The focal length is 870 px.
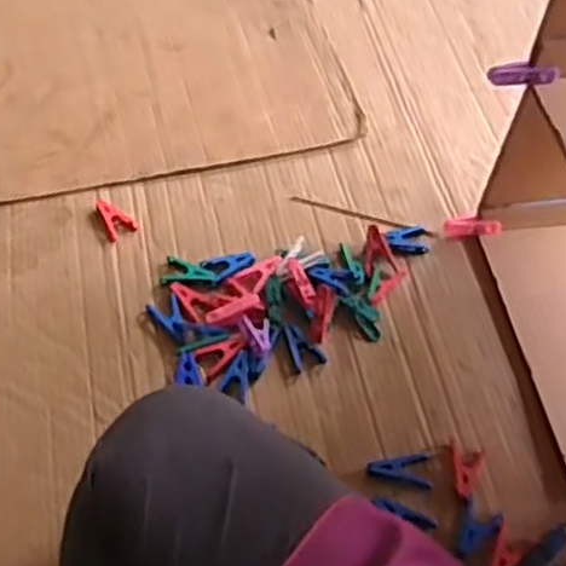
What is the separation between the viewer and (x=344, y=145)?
95.4 centimetres

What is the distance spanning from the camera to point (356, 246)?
2.843 feet

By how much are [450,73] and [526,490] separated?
50.1cm

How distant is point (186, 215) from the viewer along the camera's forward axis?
0.90 m

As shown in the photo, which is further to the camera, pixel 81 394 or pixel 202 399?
pixel 81 394

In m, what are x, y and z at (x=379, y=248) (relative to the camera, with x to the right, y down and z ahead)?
(0.092, -0.033, 0.855)

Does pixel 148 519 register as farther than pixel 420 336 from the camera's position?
No

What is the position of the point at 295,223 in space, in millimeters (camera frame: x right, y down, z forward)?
(12, -61, 889)

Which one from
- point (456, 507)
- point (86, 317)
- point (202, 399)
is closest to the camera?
point (202, 399)

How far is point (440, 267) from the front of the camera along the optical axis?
86.3cm

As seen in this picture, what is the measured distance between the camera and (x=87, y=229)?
0.88m

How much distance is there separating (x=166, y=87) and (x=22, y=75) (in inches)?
6.84

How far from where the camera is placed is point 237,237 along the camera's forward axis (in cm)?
87.8

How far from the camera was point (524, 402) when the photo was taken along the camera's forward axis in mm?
781

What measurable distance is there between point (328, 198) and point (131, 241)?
0.21m

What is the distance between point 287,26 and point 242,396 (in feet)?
1.65

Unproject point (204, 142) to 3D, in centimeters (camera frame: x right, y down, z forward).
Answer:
(-8.6, -15.5, 95.5)

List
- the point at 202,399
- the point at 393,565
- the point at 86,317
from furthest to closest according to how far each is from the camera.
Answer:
the point at 86,317
the point at 202,399
the point at 393,565

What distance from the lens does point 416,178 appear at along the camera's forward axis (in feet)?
3.06

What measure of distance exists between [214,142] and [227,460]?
473 mm

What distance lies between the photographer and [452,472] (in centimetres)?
73.8

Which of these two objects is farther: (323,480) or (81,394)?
(81,394)

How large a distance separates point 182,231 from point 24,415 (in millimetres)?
248
